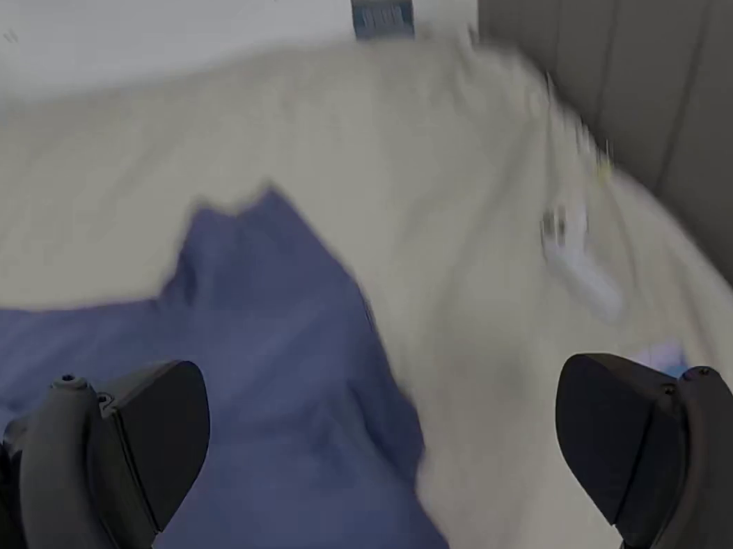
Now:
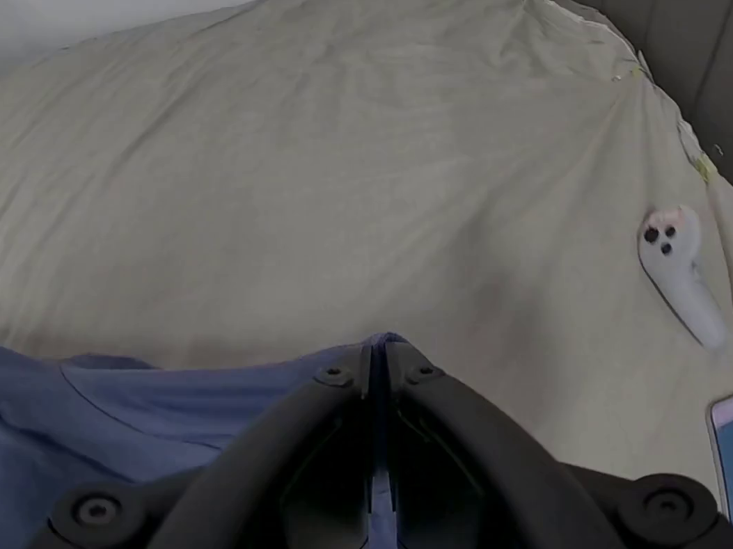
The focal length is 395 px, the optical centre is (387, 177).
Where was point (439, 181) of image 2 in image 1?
[376, 203]
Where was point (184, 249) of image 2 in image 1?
[171, 269]
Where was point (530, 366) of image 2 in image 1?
[453, 334]
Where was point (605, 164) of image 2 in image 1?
[514, 179]
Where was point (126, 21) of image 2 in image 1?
[97, 80]
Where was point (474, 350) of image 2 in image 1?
[407, 325]
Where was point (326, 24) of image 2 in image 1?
[281, 82]
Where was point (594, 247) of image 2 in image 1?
[503, 242]
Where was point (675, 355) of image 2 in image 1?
[580, 320]
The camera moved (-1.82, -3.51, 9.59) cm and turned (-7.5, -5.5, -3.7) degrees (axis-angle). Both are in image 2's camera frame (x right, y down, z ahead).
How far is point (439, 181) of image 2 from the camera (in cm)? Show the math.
Match in image 1: (376, 203)
Lens distortion: small
Without the rotation = (376, 203) rotated by (7.5, 5.5, 3.7) degrees = (414, 152)
Parallax in y = 152 − 181 = -29 px
Pixels from centre = 152 − 177 = -25 px
Depth = (focal length × move down − pixels from centre × move ahead) ÷ parallax = (395 × (-3.51) − (-25) × 9.59) ÷ (-29) = (-1386.45 − (-239.75)) ÷ (-29) = -1146.7 ÷ (-29) = 39.5 cm
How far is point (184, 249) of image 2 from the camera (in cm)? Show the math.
Match in image 1: (171, 269)
Lens distortion: too large to triangulate
Depth by eye ≈ 36.2 cm
